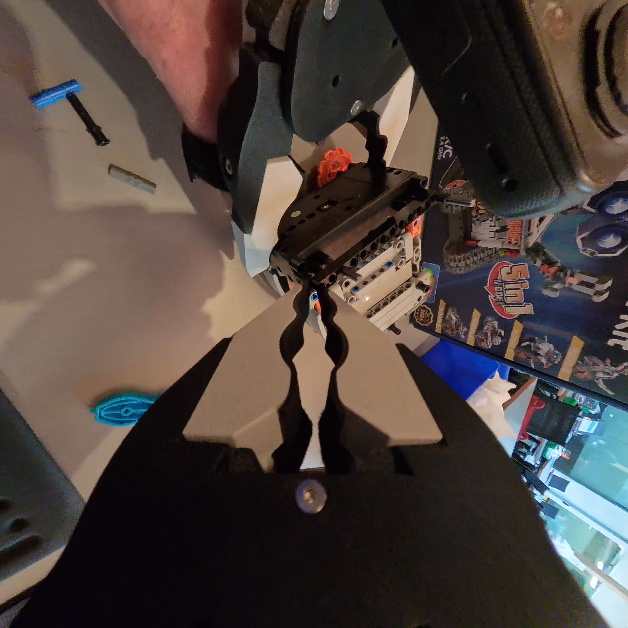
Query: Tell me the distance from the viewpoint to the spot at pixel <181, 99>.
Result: 0.099m
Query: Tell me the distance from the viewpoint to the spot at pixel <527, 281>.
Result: 0.267m
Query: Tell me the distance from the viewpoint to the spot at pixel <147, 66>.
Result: 0.157m
